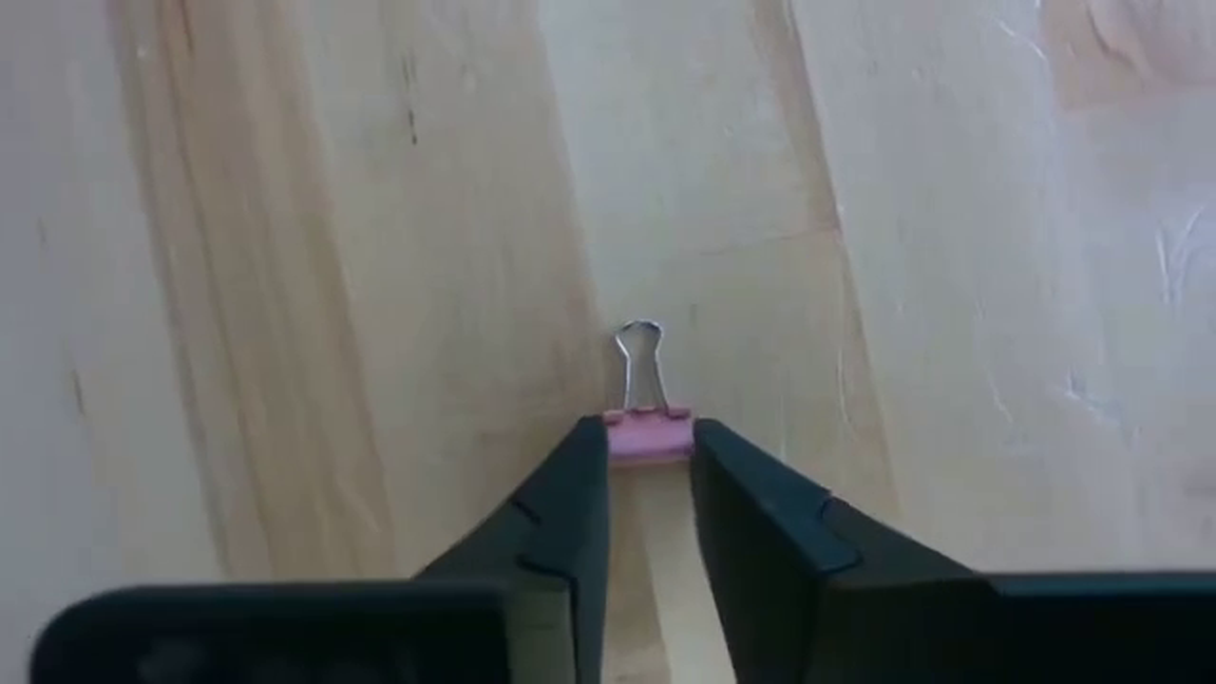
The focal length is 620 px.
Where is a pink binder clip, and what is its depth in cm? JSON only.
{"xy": [648, 424], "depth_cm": 10.5}
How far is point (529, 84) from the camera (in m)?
0.110
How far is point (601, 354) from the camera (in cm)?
11.0
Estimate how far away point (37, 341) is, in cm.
11.1
